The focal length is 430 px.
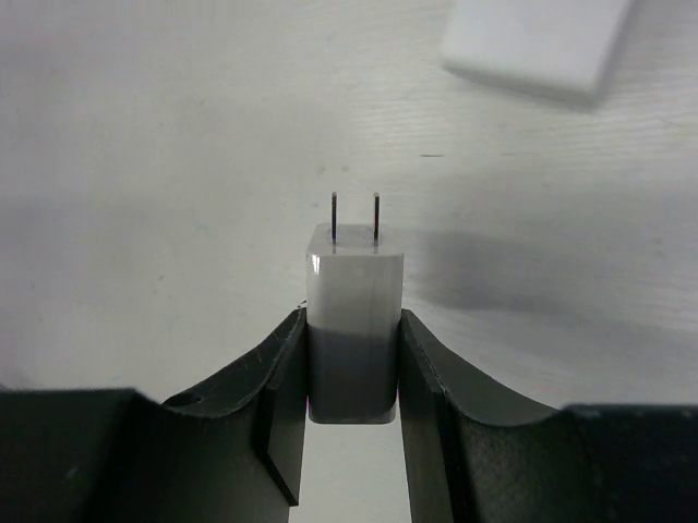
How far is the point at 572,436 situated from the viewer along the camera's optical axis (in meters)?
0.03

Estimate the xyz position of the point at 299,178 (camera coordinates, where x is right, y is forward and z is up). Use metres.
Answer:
(-0.033, 0.239, 0.050)

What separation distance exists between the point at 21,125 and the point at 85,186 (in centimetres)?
11.5

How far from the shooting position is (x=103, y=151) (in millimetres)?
334

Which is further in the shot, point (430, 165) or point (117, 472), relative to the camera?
point (430, 165)

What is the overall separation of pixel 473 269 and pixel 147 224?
0.25 meters

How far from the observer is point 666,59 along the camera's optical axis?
0.15 m

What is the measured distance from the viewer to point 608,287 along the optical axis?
6.67 inches

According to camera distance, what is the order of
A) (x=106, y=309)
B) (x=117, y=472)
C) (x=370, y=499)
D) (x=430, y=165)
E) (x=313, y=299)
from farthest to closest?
(x=106, y=309)
(x=370, y=499)
(x=430, y=165)
(x=313, y=299)
(x=117, y=472)

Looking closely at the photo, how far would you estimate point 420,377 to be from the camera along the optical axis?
91mm

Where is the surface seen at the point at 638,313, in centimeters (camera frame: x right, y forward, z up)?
(11.0, 16.6, -1.8)

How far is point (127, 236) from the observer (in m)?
0.34

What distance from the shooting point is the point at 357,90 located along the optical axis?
211mm

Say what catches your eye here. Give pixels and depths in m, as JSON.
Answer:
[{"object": "plug", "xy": [351, 295], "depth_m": 0.122}]

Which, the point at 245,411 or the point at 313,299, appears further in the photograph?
the point at 313,299

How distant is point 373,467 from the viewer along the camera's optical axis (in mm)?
248

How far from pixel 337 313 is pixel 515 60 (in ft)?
0.34

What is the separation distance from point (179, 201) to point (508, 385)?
239 millimetres
